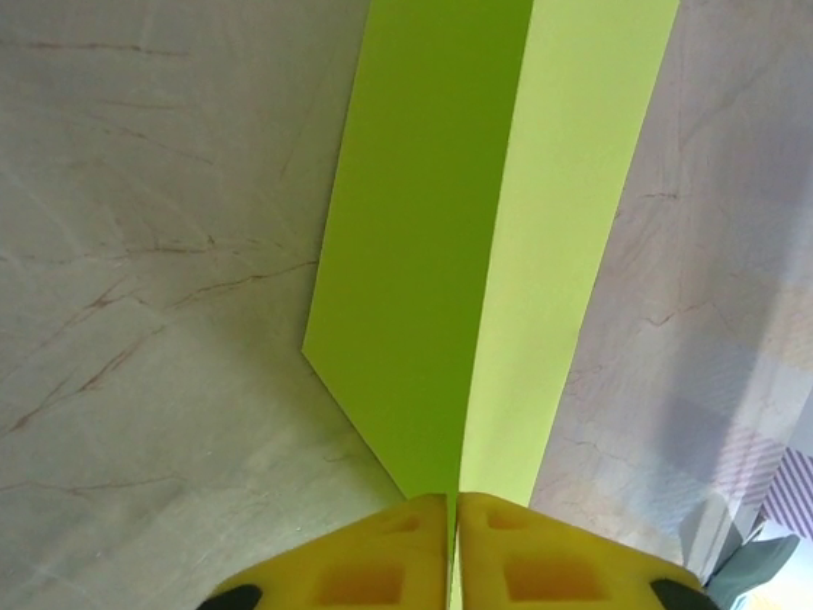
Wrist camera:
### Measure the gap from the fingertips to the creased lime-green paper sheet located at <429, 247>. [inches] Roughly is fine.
2

